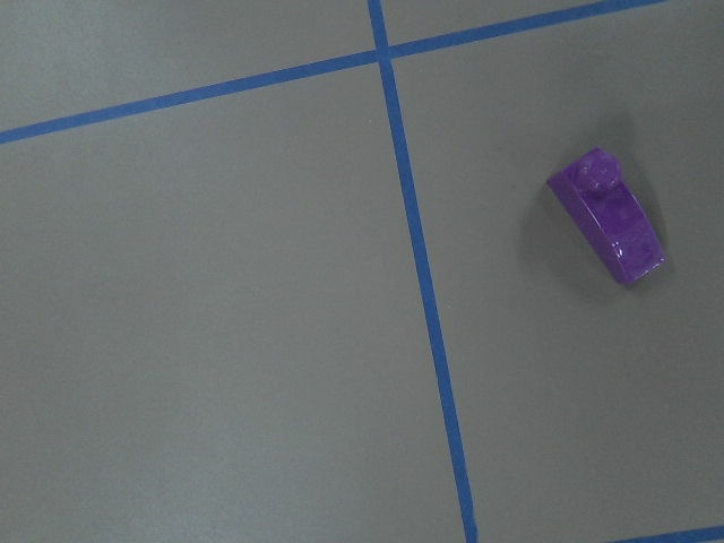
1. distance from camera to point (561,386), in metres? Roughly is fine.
About 0.40 m.
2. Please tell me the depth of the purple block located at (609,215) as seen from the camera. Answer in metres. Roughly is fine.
About 0.36 m.
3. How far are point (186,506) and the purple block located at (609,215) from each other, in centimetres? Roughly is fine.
39 cm or so.
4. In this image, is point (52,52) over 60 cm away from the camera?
no
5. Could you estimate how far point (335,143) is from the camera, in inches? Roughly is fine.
The camera is 16 in from point (335,143).
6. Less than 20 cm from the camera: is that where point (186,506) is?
no
